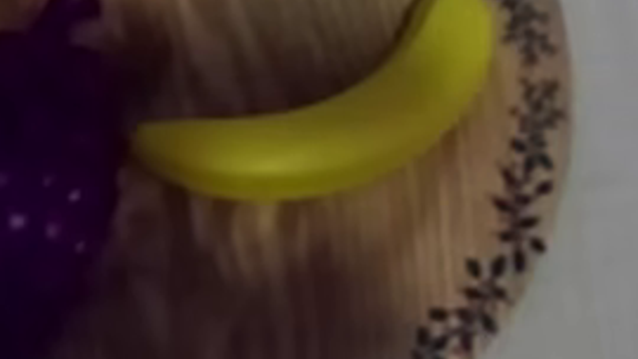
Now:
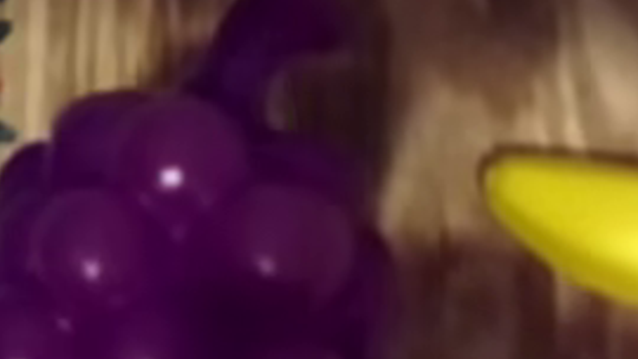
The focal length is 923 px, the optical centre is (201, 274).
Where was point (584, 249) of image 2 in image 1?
[191, 165]
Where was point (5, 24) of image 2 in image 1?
out of view
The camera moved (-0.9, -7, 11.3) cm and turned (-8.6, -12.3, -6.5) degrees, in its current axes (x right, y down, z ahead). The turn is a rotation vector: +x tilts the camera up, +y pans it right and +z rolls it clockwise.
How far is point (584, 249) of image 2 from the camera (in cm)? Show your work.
Same point in image 1: (191, 165)
Lens distortion: too large to triangulate
Depth by eye ≈ 16.8 cm
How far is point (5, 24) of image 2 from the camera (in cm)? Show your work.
Same point in image 1: out of view, so can't triangulate
Depth by eye ≈ 19.2 cm
